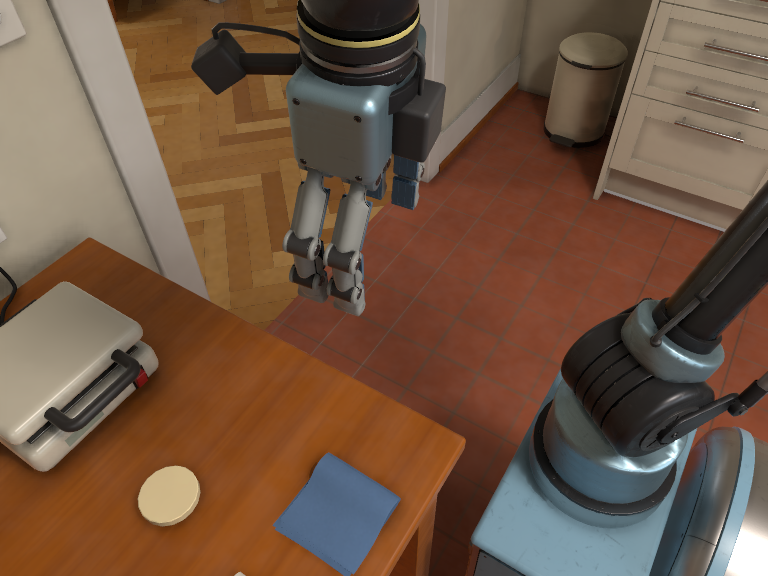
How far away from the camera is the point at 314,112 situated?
320 millimetres

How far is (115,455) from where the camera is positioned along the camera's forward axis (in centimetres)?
78.4

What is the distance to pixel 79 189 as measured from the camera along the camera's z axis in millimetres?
1050

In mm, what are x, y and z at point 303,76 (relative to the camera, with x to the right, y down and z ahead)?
(-42, -110, 317)

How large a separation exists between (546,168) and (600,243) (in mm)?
442

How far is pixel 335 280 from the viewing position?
1.294 feet

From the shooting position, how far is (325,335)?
1.86m

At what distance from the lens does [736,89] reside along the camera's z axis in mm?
1772

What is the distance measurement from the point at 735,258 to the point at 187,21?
3390 millimetres

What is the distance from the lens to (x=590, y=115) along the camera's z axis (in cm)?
237.6

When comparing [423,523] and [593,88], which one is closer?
[423,523]

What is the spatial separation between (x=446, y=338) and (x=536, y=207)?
70.6 centimetres

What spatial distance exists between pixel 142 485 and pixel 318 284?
1.589ft

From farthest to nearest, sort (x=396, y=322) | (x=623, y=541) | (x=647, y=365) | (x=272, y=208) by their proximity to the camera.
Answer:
(x=272, y=208) > (x=396, y=322) > (x=623, y=541) > (x=647, y=365)

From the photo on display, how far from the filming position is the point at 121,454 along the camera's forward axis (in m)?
0.79

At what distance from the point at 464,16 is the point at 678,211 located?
1021 millimetres

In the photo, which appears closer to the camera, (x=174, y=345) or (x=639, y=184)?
(x=174, y=345)

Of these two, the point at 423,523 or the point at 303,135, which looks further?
the point at 423,523

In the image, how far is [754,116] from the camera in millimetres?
1785

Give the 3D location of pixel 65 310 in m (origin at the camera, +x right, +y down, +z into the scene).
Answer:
(-0.425, 0.030, 0.814)

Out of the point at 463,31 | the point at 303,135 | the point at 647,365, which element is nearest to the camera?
the point at 303,135

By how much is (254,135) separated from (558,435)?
2.11 metres

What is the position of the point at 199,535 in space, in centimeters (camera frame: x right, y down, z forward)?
(-21.6, 28.9, 71.4)
